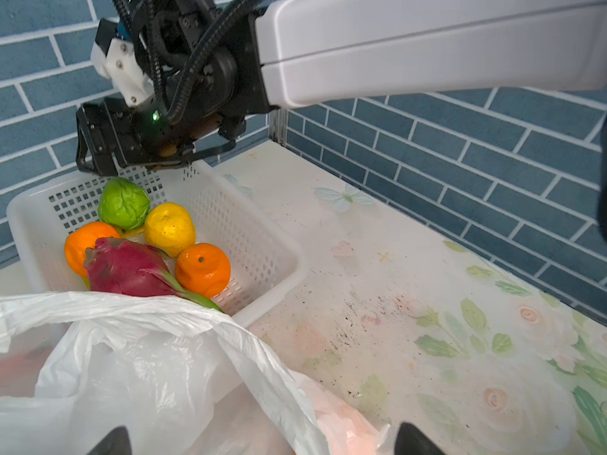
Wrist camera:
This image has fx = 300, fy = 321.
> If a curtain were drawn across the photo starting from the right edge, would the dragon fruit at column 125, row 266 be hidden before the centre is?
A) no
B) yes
A
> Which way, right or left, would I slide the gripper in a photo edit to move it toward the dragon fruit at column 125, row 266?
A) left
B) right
A
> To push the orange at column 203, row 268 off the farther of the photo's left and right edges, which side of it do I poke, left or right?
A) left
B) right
A
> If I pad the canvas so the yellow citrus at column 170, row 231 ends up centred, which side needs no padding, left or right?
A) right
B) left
A
